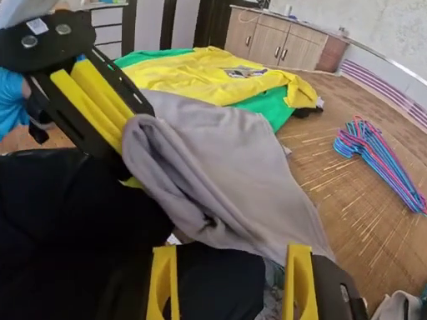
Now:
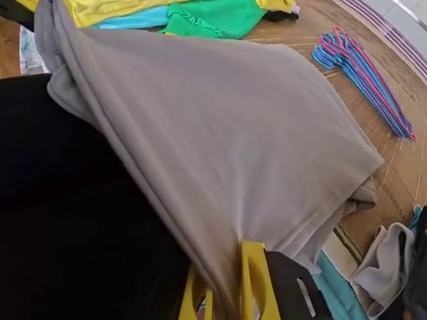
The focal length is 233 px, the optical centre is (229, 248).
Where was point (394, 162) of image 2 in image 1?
[409, 237]
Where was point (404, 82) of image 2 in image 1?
[426, 157]
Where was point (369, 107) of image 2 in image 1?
[385, 188]
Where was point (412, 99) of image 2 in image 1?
out of view
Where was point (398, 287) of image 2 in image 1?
out of view
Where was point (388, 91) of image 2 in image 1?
[403, 170]
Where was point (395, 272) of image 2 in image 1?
out of view
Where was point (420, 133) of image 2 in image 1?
out of view
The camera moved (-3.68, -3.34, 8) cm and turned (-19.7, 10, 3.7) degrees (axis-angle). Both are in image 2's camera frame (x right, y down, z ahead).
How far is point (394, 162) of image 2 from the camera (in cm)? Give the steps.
Same point in image 1: (409, 237)
Lens distortion: too large to triangulate
Depth by eye ~ 52.1 cm
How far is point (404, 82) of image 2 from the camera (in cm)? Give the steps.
Same point in image 1: (426, 157)
Lens distortion: too large to triangulate
Depth by eye ~ 96.9 cm
